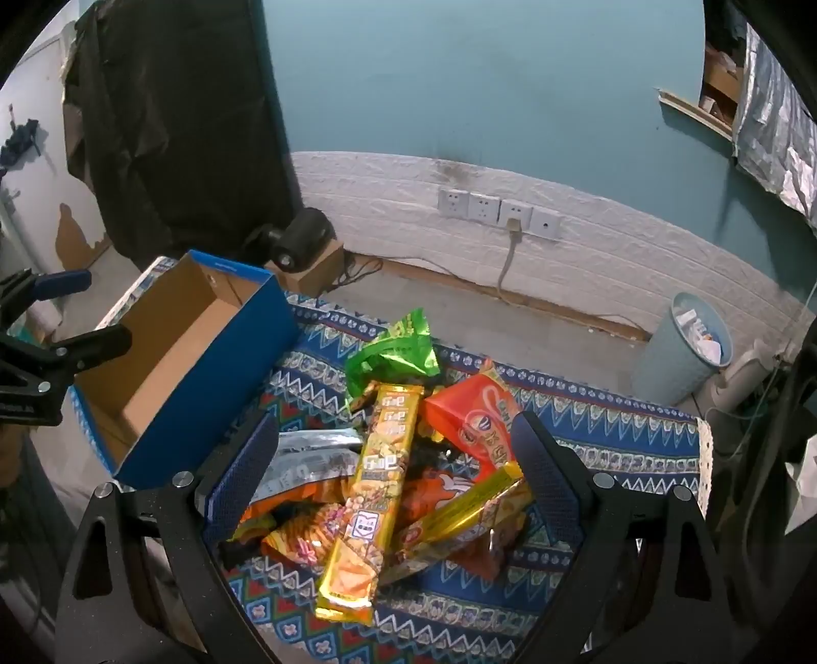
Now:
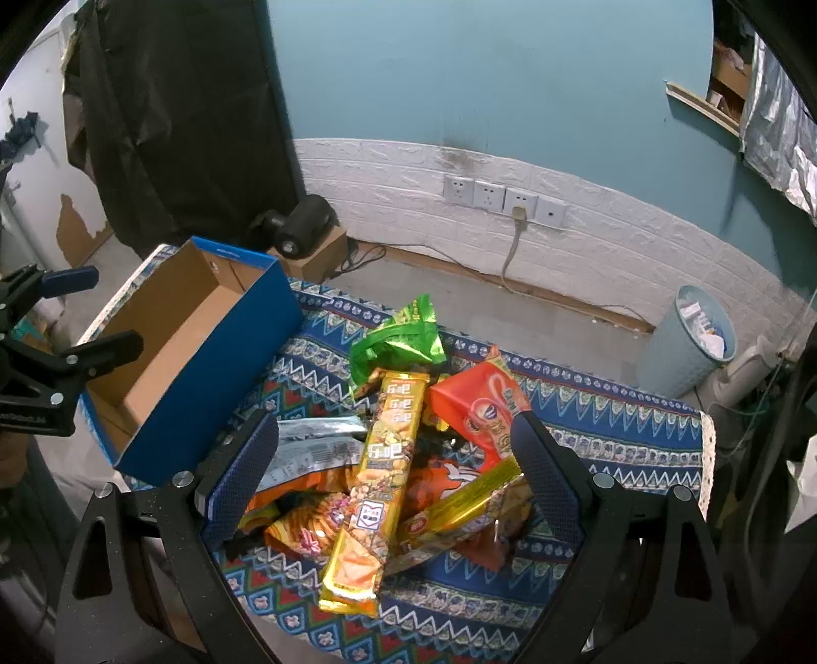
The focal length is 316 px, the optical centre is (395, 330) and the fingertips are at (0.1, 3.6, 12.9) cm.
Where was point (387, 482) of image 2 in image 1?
[382, 493]
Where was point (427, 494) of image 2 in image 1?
[421, 504]
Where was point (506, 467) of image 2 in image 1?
[500, 477]
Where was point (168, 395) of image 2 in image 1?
[166, 408]
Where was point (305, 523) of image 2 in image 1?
[301, 533]
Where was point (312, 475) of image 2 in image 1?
[308, 486]
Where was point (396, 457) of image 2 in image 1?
[391, 468]
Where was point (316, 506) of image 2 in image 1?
[312, 517]
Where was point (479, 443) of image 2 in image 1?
[474, 454]
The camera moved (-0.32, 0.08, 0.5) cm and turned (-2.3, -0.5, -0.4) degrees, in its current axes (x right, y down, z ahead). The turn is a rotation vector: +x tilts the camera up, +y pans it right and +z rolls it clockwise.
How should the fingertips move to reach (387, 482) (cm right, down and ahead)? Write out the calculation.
Same point in image 1: (382, 493)
Lens distortion: too large to triangulate
Depth ≈ 22.3 cm
Right of the camera ≈ -0.6 cm
Down from the camera ≈ 11.7 cm
Offset = (right, down, depth) - fingertips = (-0.6, 11.7, 22.3) - (0.1, 3.6, 12.9) = (-0.7, 8.1, 9.4) cm
Between the fingers? no
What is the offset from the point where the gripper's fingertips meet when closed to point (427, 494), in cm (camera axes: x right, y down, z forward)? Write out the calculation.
Same point in image 1: (421, 504)
Lens distortion: too large to triangulate
Depth ≈ 24.2 cm
Right of the camera ≈ 2.7 cm
Down from the camera ≈ 13.9 cm
Offset = (right, down, depth) - fingertips = (2.7, 13.9, 24.2) - (0.1, 3.6, 12.9) = (2.6, 10.3, 11.3) cm
Between the fingers? no
